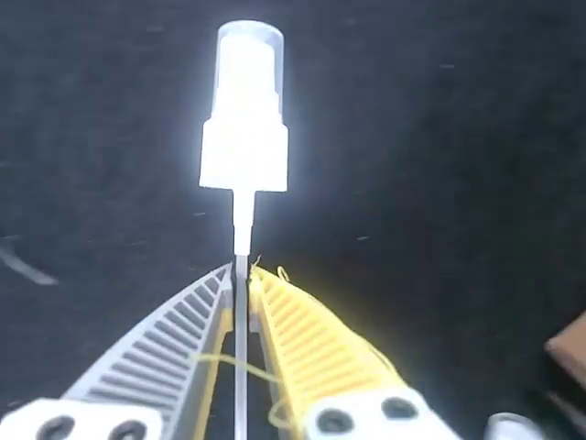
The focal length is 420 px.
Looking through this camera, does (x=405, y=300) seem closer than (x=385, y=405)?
No

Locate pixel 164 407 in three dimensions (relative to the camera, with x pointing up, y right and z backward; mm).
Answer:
(-37, -22, -79)

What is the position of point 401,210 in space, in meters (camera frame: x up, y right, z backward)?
(0.001, 0.037, -0.129)

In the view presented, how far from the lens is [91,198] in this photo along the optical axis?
129mm

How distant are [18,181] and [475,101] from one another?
13.8 centimetres

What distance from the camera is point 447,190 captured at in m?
0.126

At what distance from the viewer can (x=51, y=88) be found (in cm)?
12.1

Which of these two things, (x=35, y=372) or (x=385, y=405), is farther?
(x=35, y=372)

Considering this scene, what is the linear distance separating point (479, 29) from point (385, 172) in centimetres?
4.6

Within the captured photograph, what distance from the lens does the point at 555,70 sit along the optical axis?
4.56 inches

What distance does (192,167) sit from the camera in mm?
127

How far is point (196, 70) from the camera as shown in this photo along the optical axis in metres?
0.118

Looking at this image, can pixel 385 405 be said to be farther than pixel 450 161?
No

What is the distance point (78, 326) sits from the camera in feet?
0.459

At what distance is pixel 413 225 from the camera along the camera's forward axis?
0.129 m

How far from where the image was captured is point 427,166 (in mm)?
125

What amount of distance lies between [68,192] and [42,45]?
0.042 metres

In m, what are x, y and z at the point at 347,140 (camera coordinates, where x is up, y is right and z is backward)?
(0.022, 0.019, -0.123)

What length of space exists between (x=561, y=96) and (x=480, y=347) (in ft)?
0.270

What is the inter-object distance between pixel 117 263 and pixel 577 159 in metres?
0.143

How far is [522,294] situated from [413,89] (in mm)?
75
